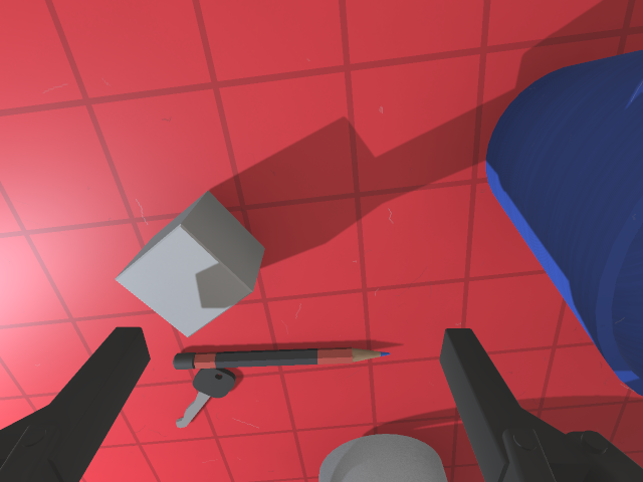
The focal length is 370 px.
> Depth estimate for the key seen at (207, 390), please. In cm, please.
19.4
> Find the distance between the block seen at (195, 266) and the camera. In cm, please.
12.4
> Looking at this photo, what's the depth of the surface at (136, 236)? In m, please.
0.156
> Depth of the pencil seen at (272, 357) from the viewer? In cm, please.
18.0
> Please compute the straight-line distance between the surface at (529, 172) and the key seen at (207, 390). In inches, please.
7.1
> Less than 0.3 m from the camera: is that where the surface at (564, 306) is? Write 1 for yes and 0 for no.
1
